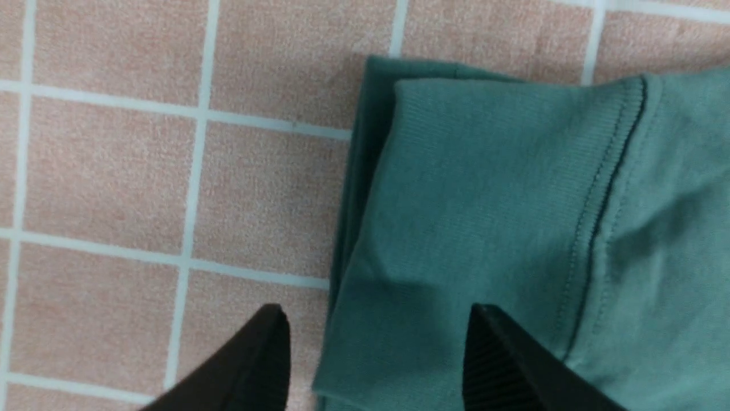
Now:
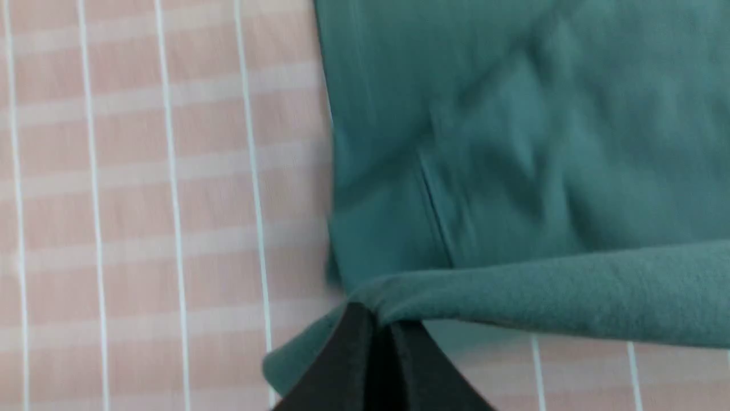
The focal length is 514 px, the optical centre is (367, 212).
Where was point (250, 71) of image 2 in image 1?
out of view
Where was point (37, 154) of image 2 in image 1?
out of view
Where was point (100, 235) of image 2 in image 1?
out of view
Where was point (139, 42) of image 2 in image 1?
out of view
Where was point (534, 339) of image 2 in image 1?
out of view
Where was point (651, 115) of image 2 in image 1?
out of view
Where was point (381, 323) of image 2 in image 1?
on the gripper
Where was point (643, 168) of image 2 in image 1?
out of view
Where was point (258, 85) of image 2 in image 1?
out of view
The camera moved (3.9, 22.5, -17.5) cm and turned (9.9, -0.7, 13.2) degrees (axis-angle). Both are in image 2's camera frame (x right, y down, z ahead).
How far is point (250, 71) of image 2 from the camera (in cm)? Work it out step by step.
In image 1: out of view, so can't triangulate
Estimated depth ~ 30.8 cm
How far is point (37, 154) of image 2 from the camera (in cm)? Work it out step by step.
In image 1: out of view, so can't triangulate
Estimated depth ~ 31.6 cm
